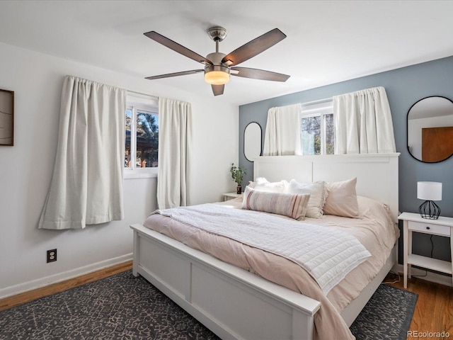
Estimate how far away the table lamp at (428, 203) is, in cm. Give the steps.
Edge pixels: (429, 181), (429, 219)
Real span ≈ 37.6 cm
Apparent span = 219 − 181 = 38 px
Focal length ≈ 240 px
Distance = focal length × real span ÷ apparent span = 240 × 37.6 ÷ 38 = 237.5 cm
